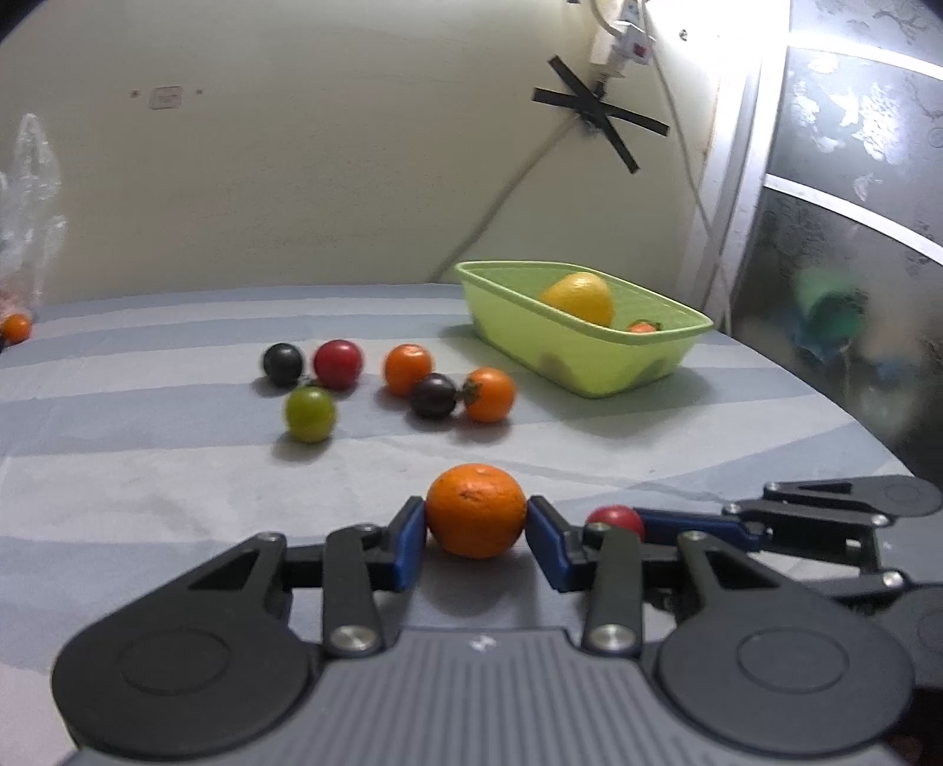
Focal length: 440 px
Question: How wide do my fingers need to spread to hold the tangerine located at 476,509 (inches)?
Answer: Roughly 1.3in

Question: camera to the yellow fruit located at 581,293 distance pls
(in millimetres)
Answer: Roughly 302mm

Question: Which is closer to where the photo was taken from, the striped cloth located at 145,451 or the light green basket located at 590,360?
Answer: The striped cloth

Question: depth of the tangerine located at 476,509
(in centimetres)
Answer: Roughly 13.2cm

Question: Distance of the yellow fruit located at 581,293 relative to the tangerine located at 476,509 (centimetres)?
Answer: Roughly 21.6cm

